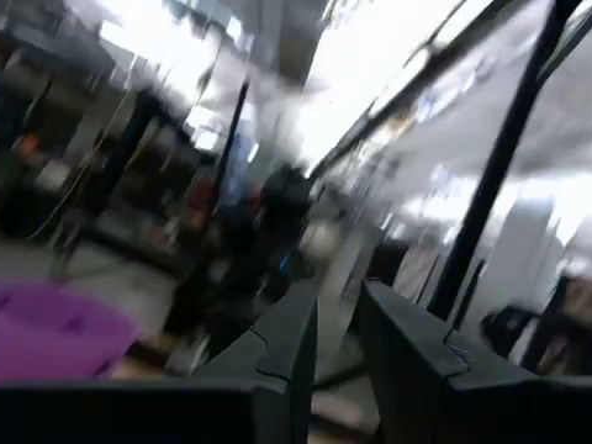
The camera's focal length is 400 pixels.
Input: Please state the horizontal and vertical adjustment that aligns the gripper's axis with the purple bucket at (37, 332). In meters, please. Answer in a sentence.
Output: I'd say 0.266 metres left and 0.170 metres down.
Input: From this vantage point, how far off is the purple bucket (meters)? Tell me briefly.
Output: 0.379 metres.
